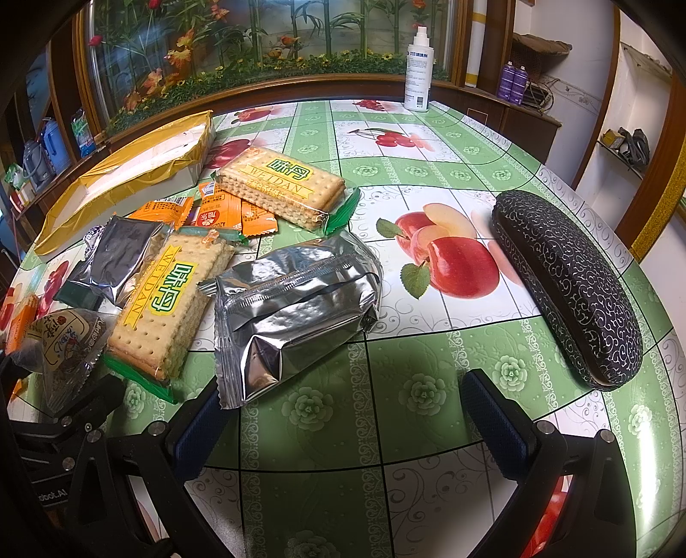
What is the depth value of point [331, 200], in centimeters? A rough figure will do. 17cm
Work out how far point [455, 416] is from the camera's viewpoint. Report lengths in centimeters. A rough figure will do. 10cm
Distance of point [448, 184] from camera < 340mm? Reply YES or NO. YES
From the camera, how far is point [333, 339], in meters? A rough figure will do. 0.11m
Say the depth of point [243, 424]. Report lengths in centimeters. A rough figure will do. 10cm
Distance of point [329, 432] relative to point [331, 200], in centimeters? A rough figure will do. 14cm
